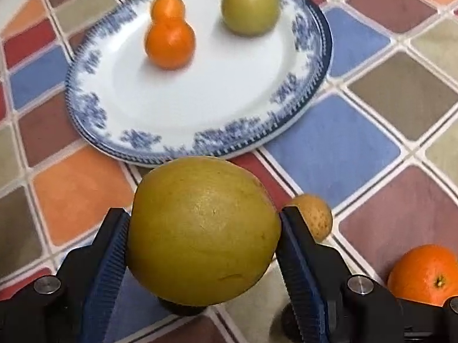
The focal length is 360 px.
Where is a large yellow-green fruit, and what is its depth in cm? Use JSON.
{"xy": [205, 223], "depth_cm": 9.9}
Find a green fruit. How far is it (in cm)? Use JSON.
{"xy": [251, 0], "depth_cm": 26.9}
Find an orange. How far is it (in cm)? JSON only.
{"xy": [427, 274], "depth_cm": 13.2}
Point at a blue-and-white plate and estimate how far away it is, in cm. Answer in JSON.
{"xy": [241, 91], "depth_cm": 25.9}
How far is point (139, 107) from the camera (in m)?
0.27
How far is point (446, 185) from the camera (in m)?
0.18
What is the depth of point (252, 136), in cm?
22.2
